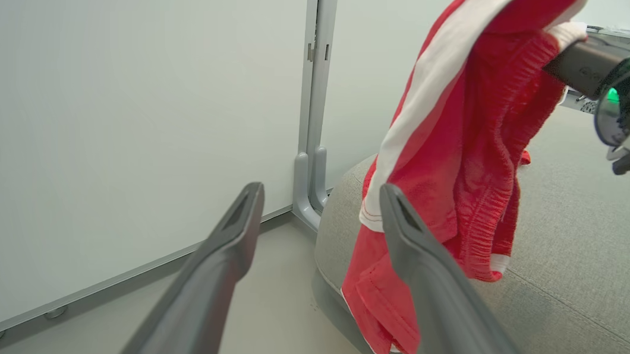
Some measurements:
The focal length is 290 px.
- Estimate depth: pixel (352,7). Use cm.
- Roughly 69.2 centimeters from the viewpoint.
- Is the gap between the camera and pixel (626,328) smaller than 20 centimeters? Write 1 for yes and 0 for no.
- 0
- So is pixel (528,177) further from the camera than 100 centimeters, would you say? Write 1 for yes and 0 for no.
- 0
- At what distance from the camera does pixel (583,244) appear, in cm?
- 34.3 centimeters, roughly.
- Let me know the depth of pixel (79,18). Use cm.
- That's 39.8 centimeters.
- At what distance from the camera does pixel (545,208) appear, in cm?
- Roughly 40.1 centimeters from the viewpoint.
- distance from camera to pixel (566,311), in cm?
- 29.5 centimeters, roughly.
